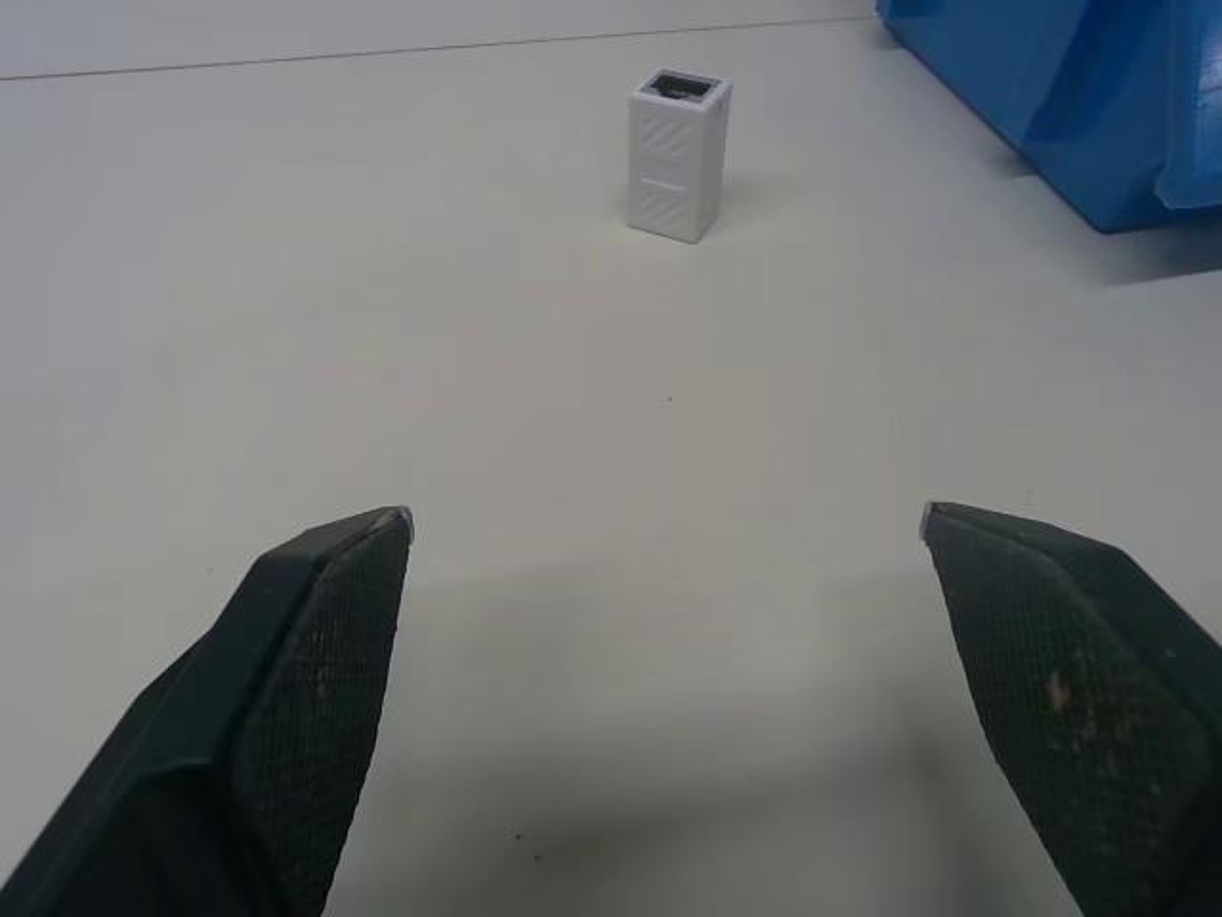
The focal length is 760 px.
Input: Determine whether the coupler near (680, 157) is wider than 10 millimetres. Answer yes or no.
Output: Yes
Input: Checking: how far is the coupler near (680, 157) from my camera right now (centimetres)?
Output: 18.6 centimetres
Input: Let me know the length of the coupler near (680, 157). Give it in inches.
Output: 1.6 inches
